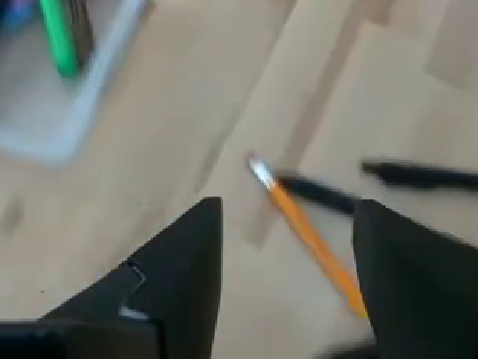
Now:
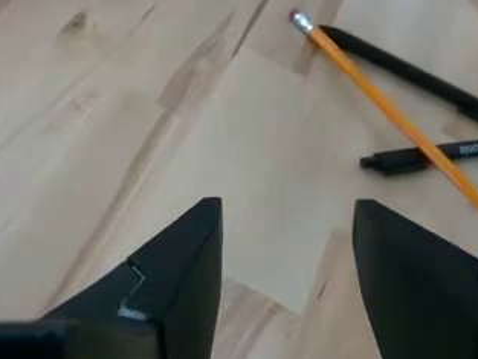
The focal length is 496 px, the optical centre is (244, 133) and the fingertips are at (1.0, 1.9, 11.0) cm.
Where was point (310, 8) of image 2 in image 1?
[274, 147]
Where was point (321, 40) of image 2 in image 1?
[279, 197]
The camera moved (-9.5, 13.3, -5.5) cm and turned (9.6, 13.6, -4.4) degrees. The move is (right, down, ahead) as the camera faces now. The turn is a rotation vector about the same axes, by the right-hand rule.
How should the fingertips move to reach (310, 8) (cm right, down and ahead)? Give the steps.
In image 1: (274, 147)
Lens distortion: small
With the camera's turn undone = (274, 147) rotated by (-9.6, -13.6, 4.4) degrees = (150, 230)
Parallax in y = 230 - 8 = 222 px
Pixels from centre = 230 - 133 = 97 px
Depth = (focal length · move down - pixels from centre · move ahead) / parallax = (496 · 13.3 - 97 · (-5.5)) / 222 = (6596.8 - (-533.5)) / 222 = 7130.3 / 222 = 32.1 cm
Right of the camera = (x - centre x) · depth / focal length = (310 - 244) · 32.1 / 496 = 4.3 cm
Down from the camera = (y - centre y) · depth / focal length = (8 - 133) · 32.1 / 496 = -8.1 cm
From the fingertips = (right, down, depth) - fingertips = (4.3, -8.1, 32.1) - (1.0, 1.9, 11.0) = (3.3, -10.0, 21.1) cm
If I closed now, would that point be between the fingertips? no
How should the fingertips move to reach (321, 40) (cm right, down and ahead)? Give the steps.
In image 1: (279, 197)
Lens distortion: small
With the camera's turn undone = (279, 197) rotated by (-9.6, -13.6, 4.4) degrees = (151, 284)
Parallax in y = 284 - 40 = 244 px
Pixels from centre = 284 - 133 = 151 px
Depth = (focal length · move down - pixels from centre · move ahead) / parallax = (496 · 13.3 - 151 · (-5.5)) / 244 = (6596.8 - (-830.5)) / 244 = 7427.3 / 244 = 30.4 cm
Right of the camera = (x - centre x) · depth / focal length = (321 - 244) · 30.4 / 496 = 4.7 cm
Down from the camera = (y - centre y) · depth / focal length = (40 - 133) · 30.4 / 496 = -5.7 cm
From the fingertips = (right, down, depth) - fingertips = (4.7, -5.7, 30.4) - (1.0, 1.9, 11.0) = (3.7, -7.6, 19.4) cm
If I closed now, would that point be between the fingertips? no
